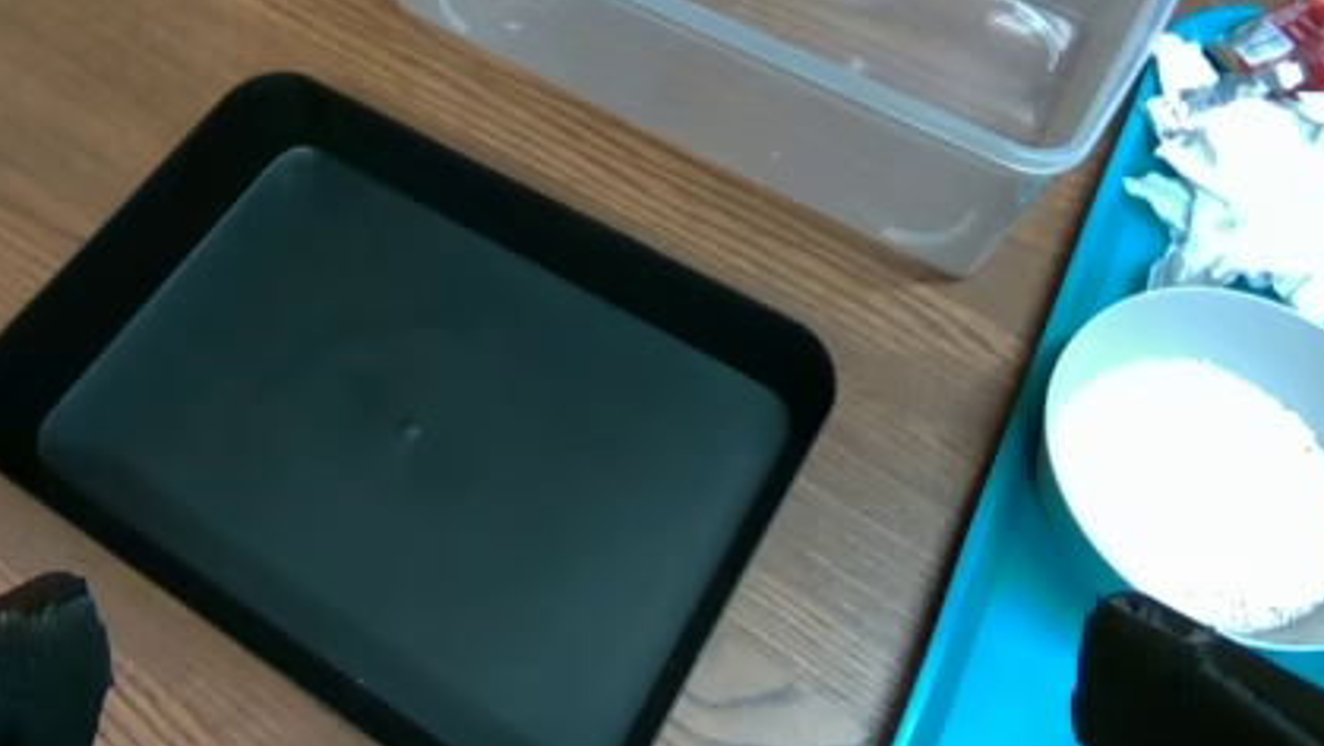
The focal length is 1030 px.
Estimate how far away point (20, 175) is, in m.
0.455
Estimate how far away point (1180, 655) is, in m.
0.080
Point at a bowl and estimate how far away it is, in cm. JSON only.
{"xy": [1192, 324], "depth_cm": 36.2}
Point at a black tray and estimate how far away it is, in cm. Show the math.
Pixel: (418, 421)
Endpoints: (68, 264), (718, 611)
Apparent size = sqrt((718 - 68)**2 + (611 - 264)**2) = 737 px
True size ~ 27.1 cm
Depth = focal length * true size / apparent size = 1030 * 27.1 / 737 = 37.9 cm
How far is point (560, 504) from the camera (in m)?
0.373
